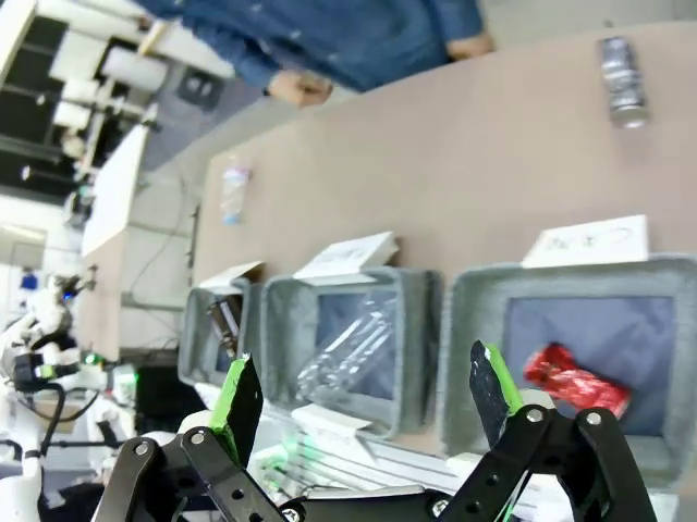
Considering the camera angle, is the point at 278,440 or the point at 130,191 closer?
the point at 278,440

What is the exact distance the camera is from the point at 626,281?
1.221 ft

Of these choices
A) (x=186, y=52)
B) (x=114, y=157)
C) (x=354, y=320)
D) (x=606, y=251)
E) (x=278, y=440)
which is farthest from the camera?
(x=186, y=52)

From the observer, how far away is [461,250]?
53.3cm

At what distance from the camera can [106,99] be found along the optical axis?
4244mm

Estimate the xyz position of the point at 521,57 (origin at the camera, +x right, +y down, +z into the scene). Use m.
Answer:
(0.252, -0.318, 0.501)

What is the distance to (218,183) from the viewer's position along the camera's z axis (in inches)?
40.94

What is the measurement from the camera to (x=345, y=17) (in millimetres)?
556

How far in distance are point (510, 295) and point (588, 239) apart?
0.132m

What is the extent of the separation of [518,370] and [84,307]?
8.556 ft

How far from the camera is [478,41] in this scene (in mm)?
568

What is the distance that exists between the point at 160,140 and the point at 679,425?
16.586 feet

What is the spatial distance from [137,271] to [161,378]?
72.7 cm

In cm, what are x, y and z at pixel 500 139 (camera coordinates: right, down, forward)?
(20.8, -18.2, 51.5)

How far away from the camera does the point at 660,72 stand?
357 millimetres

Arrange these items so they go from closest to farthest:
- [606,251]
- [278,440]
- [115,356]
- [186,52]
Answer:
[606,251], [278,440], [115,356], [186,52]

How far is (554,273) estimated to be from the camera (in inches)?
16.70

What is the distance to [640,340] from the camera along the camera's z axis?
0.358m

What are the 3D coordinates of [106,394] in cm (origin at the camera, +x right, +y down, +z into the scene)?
(-131.4, 67.0, 174.5)

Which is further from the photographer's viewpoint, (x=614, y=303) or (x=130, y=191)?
(x=130, y=191)

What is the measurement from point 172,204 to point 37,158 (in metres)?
4.176

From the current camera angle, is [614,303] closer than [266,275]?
Yes

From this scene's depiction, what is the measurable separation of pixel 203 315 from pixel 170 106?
4422 mm
